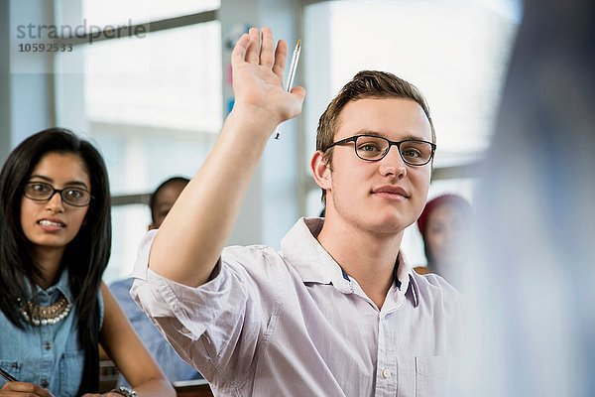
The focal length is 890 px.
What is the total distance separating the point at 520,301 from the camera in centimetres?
34

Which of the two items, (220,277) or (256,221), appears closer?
(220,277)

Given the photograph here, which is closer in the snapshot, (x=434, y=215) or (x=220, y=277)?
(x=220, y=277)

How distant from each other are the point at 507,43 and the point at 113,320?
221 cm

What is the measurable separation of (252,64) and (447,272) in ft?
1.84

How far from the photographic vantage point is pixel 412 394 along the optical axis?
1.43 meters

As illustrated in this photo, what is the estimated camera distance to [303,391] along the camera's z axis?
1356 mm

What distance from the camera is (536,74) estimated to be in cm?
33

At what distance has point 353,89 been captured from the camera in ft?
5.42

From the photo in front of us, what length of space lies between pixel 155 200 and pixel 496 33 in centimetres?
345

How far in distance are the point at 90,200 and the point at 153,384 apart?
0.55 m

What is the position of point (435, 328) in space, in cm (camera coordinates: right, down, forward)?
(24, 23, 157)

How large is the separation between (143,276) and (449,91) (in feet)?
2.25

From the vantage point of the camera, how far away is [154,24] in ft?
18.4

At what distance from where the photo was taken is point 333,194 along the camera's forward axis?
1582 mm

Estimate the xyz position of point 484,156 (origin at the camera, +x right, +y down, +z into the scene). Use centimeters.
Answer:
(7, -2, 33)

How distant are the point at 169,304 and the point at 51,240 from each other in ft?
4.71

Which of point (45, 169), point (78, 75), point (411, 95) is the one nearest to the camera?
point (411, 95)

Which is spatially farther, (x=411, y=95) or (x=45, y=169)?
(x=45, y=169)

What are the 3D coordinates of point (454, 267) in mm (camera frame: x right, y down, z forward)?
(64, 28, 363)

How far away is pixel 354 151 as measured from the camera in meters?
1.53

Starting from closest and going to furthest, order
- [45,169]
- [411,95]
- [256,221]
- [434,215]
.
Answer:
1. [411,95]
2. [45,169]
3. [434,215]
4. [256,221]

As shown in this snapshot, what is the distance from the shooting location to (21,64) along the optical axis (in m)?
5.67
